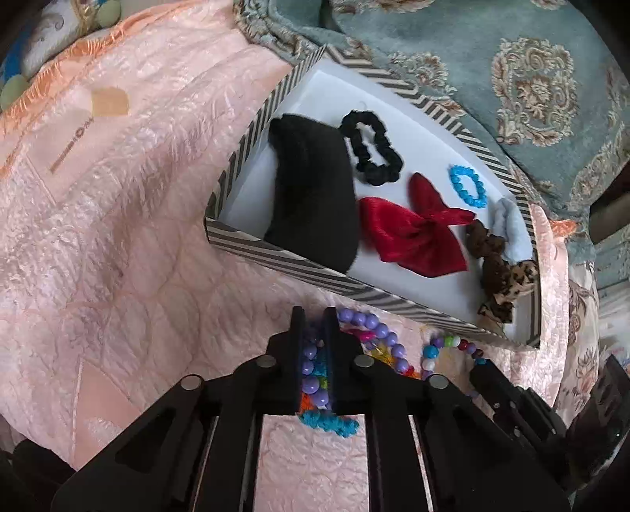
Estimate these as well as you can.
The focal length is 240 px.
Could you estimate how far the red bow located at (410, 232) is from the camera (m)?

0.15

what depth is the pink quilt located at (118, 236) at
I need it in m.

0.10

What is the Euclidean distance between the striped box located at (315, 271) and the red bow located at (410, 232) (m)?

0.08

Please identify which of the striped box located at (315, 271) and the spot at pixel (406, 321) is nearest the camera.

striped box located at (315, 271)

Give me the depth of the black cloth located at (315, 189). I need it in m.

0.13

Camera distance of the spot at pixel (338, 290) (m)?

0.13

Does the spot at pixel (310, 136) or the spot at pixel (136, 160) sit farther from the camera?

spot at pixel (310, 136)

